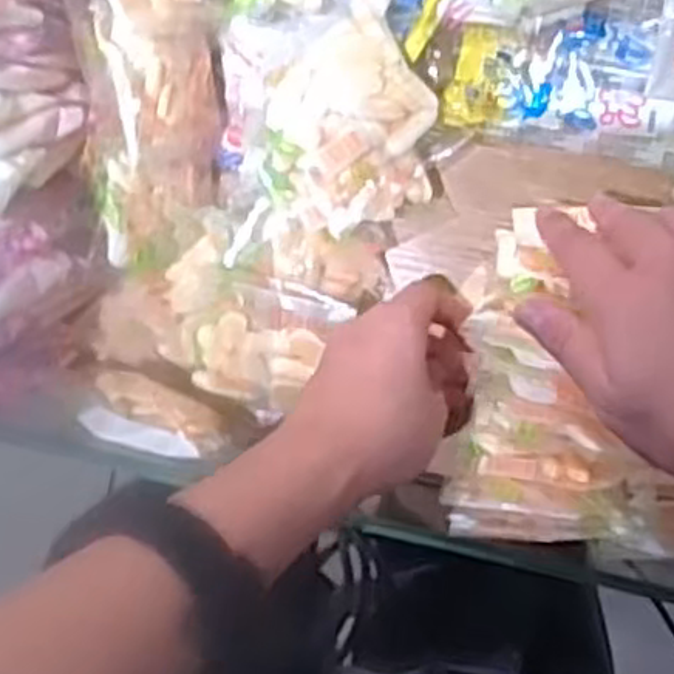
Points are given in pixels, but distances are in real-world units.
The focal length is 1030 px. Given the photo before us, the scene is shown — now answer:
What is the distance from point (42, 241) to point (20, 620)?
8.55 inches

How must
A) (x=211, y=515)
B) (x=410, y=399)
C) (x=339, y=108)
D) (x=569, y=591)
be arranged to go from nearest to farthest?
(x=211, y=515)
(x=410, y=399)
(x=339, y=108)
(x=569, y=591)

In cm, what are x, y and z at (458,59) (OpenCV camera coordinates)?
(6.4, -14.8, 53.5)

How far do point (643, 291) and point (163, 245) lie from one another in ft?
0.864

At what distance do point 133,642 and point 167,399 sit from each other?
8.19 inches

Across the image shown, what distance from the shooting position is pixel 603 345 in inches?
16.19

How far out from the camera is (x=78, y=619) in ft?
1.193

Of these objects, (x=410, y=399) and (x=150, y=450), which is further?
(x=150, y=450)

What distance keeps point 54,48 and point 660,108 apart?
306 millimetres

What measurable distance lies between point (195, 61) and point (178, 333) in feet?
0.480

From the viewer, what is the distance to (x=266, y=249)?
570mm

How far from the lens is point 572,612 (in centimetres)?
61.4

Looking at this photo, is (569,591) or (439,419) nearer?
(439,419)

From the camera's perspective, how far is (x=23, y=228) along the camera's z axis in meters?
0.507

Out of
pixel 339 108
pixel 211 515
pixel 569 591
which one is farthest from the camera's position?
pixel 569 591

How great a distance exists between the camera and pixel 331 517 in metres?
0.430

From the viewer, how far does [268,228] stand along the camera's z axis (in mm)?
563

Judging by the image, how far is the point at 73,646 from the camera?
35.9 centimetres

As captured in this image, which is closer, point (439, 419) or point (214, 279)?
point (439, 419)

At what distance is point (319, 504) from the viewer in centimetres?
42.5

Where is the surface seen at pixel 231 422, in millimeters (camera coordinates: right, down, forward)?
(-59, 47, 596)

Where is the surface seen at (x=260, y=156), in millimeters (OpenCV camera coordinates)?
(-41, -96, 547)

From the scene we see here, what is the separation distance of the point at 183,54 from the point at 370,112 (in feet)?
0.323
